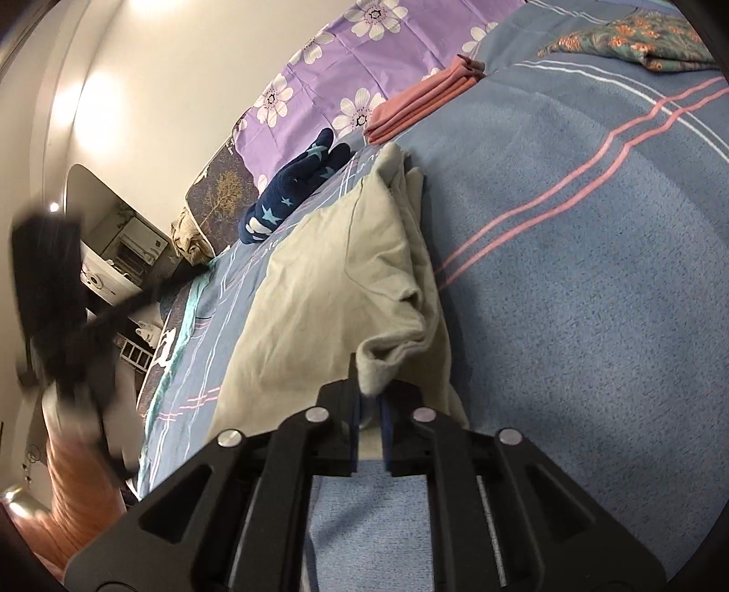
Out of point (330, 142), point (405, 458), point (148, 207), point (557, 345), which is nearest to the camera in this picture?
point (405, 458)

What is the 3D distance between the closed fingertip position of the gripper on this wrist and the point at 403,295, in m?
0.038

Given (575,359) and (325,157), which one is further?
(325,157)

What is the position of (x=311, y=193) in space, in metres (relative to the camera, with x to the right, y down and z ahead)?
(-0.103, -0.184, 0.511)

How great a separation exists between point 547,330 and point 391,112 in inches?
15.27

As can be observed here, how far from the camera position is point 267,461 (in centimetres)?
5.9

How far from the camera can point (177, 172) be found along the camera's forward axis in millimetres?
1339

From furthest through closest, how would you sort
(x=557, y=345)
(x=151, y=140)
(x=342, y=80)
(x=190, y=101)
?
(x=151, y=140) → (x=190, y=101) → (x=342, y=80) → (x=557, y=345)

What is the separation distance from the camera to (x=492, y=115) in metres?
0.199

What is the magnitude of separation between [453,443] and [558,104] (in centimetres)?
22.8

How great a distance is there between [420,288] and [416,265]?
1.8 cm

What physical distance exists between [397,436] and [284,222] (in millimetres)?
517

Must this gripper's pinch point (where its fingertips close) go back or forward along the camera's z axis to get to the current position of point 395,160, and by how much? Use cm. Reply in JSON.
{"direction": "forward", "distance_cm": 8.7}

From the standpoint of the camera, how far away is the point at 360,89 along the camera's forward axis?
85.6 centimetres

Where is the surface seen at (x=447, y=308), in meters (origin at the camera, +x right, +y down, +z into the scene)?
(0.044, 0.010, 0.147)

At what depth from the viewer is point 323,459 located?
67 millimetres

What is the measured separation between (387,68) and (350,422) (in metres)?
1.106

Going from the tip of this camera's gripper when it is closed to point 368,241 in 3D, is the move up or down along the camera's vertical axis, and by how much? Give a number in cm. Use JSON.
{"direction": "up", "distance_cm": 6.5}

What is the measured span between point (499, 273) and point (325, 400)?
0.102m

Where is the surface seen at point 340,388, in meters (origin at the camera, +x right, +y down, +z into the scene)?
(-0.009, 0.036, 0.097)

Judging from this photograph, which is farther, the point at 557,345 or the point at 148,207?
the point at 148,207

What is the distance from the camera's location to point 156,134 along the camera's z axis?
1.146 meters

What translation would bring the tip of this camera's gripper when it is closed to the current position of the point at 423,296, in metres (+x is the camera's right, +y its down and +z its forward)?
(0.027, -0.033, 0.004)

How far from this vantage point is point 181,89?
969mm

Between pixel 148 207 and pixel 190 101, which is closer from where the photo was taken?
pixel 190 101

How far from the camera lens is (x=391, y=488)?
107 millimetres

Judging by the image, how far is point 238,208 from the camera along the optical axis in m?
1.266
